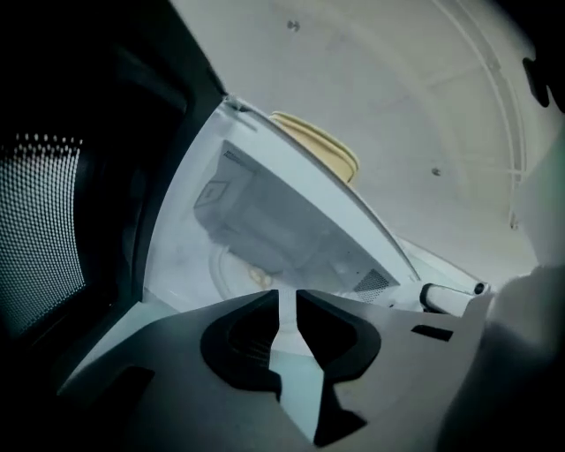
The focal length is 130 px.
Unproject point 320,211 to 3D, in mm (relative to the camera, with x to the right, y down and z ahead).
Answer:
(28, -11, 107)

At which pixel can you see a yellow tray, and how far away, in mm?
(323, 146), 148 mm

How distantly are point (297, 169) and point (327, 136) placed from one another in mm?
98

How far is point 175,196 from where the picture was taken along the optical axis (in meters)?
0.09

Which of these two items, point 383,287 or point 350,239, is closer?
point 350,239

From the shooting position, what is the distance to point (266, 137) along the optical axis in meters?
0.08

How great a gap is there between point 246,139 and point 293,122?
0.11 meters

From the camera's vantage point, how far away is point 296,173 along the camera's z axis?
9.4 cm

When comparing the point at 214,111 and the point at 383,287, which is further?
the point at 383,287

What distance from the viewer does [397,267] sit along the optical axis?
0.444ft

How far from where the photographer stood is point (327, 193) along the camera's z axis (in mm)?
100

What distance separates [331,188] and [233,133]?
83 millimetres

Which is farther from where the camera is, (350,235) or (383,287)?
(383,287)

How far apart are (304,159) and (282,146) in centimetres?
1.8

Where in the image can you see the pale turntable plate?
[230,267]

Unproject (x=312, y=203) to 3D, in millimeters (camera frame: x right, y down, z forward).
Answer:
(21, -17, 103)

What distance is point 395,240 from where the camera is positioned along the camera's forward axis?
12.1 cm

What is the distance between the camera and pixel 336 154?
14.6 centimetres

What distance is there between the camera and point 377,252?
0.12 m
